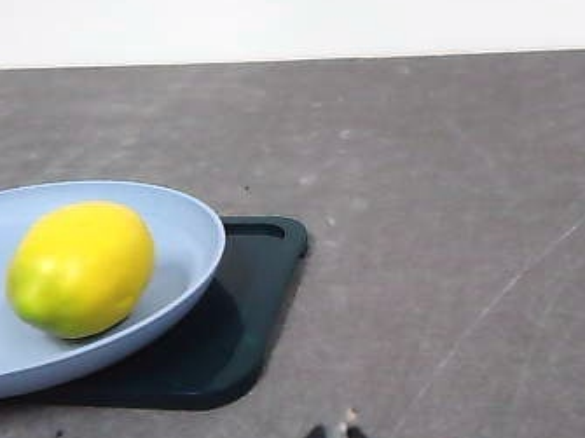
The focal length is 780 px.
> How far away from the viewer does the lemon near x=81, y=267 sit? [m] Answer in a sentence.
Along the camera's viewing axis, the lemon near x=81, y=267 is 0.344 metres out.
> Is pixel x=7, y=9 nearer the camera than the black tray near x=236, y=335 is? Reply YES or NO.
NO
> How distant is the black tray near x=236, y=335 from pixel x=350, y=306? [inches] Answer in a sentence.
Pixel x=350, y=306 and the black tray near x=236, y=335 are 2.4 inches apart.
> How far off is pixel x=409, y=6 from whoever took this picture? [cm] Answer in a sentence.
Pixel x=409, y=6 sits 75.0 centimetres from the camera.
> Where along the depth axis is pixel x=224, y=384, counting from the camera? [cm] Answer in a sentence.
The z-distance from the camera to pixel x=224, y=384 is 33.2 centimetres.
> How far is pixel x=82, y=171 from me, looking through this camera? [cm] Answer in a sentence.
Seen from the camera, pixel x=82, y=171 lies at a depth of 58.2 centimetres.
